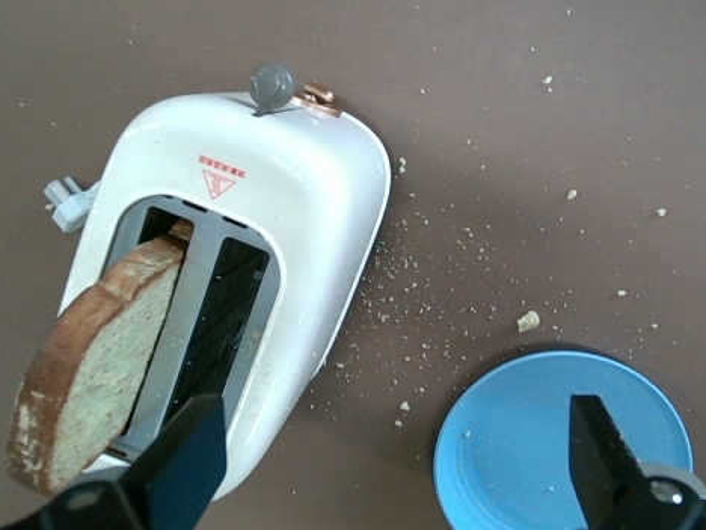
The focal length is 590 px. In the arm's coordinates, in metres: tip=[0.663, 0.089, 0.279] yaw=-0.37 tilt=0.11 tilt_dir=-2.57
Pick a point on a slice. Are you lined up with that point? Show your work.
Slice: pixel (85, 376)
Where the gripper would land: (447, 201)
Offset right in the image ~ -0.143 m
Offset up in the image ~ -0.029 m
Image right, in the arm's axes = (cos(yaw), sin(yaw)) = (cos(-0.37), sin(-0.37)) = (0.932, -0.362)
Image up, in the arm's axes = (-sin(yaw), cos(yaw)) = (0.362, 0.932)
Move = offset right * image right + offset up * image up = -0.143 * (0.932, -0.362) + (-0.029) * (0.362, 0.932) = (-0.144, 0.025) m
New position = tip + move = (0.663, 0.089) + (-0.144, 0.025) = (0.519, 0.114) m
Distance to move = sqrt((-0.144)**2 + 0.025**2) = 0.146 m
Lined up (within 0.02 m)? 0.146 >= 0.02, so no
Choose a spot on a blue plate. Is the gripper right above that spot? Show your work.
Blue plate: pixel (503, 488)
Where the gripper would land: (447, 201)
Offset right in the image ~ 0.042 m
Offset up in the image ~ -0.237 m
Image right, in the arm's axes = (cos(yaw), sin(yaw)) = (cos(-0.37), sin(-0.37)) = (0.932, -0.362)
Image up, in the arm's axes = (-sin(yaw), cos(yaw)) = (0.362, 0.932)
Move = offset right * image right + offset up * image up = 0.042 * (0.932, -0.362) + (-0.237) * (0.362, 0.932) = (-0.047, -0.236) m
New position = tip + move = (0.663, 0.089) + (-0.047, -0.236) = (0.616, -0.147) m
Distance to move = sqrt((-0.047)**2 + (-0.236)**2) = 0.241 m
Lined up (within 0.02 m)? 0.241 >= 0.02, so no
